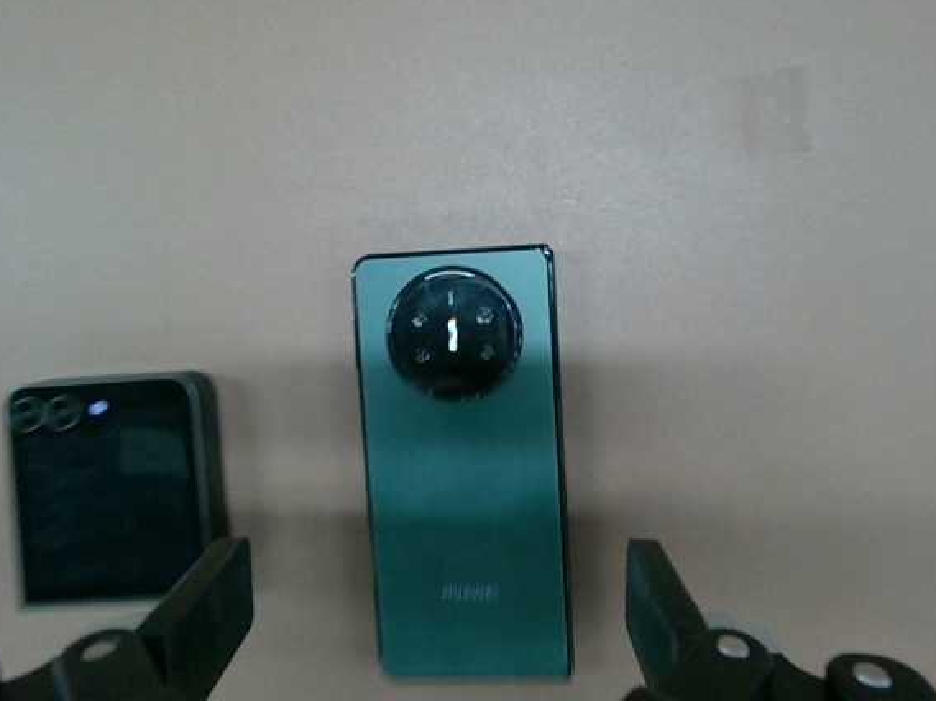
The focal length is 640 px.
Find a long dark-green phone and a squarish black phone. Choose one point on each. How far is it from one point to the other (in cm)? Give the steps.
Long dark-green phone: pixel (467, 455), depth: about 21.0 cm
Squarish black phone: pixel (109, 488), depth: about 22.3 cm
Difference across the image: about 12.7 cm
Depth difference = 22.3 - 21.0 = 1.3 cm
Distance = sqrt(difference across the image^2 + depth difference^2) = sqrt(12.7^2 + 1.3^2) = 12.8 cm
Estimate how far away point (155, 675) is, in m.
0.10
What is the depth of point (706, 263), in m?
0.23
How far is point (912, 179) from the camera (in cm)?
21.9
